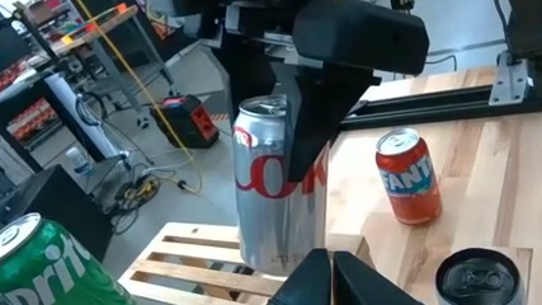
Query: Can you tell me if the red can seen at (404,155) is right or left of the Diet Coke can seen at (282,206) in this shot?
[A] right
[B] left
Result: [A]
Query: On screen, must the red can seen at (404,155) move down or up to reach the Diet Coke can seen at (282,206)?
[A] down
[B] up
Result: [A]
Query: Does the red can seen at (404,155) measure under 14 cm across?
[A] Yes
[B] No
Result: [A]
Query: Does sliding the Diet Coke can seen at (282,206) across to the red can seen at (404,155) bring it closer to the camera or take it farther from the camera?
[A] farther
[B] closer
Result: [A]
